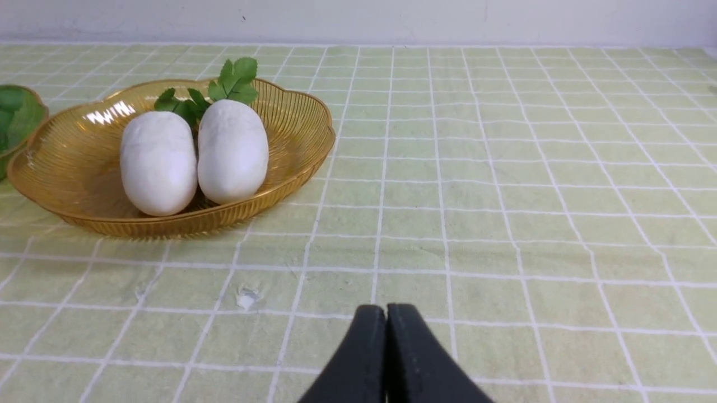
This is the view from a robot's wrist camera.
Given the surface at (x=315, y=153) and the surface at (x=583, y=119), return the one farther from the camera. Reply in plain English.
Of the surface at (x=315, y=153) and the surface at (x=583, y=119), the one with the larger depth is the surface at (x=583, y=119).

Given the surface at (x=662, y=162) and the surface at (x=301, y=221), return the one farther from the camera. Reply in plain English.
Of the surface at (x=662, y=162) and the surface at (x=301, y=221), the one with the larger depth is the surface at (x=662, y=162).

Given the surface at (x=552, y=95) and the surface at (x=32, y=253), return the one farther from the camera. Reply in plain English.
Of the surface at (x=552, y=95) and the surface at (x=32, y=253), the one with the larger depth is the surface at (x=552, y=95).

Let me know the depth of the surface at (x=613, y=167). Use mm. Reply in plain English.
The surface at (x=613, y=167) lies at roughly 448 millimetres from the camera.

How far is the surface at (x=552, y=95) located from the surface at (x=32, y=253)? Use mm. Reply in plain English.
The surface at (x=552, y=95) and the surface at (x=32, y=253) are 519 millimetres apart.

